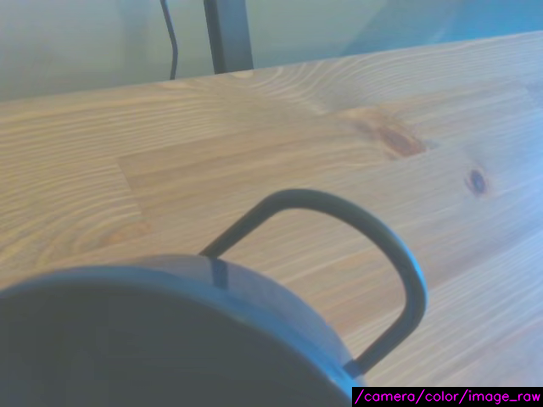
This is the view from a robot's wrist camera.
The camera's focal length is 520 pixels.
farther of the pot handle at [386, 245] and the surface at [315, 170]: the surface at [315, 170]
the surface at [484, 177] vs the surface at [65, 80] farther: the surface at [65, 80]
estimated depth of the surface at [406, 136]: 0.345 meters
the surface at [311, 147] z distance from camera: 0.308 meters
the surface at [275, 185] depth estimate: 0.285 meters
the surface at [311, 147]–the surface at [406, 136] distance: 0.076 meters
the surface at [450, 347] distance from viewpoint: 0.275 meters
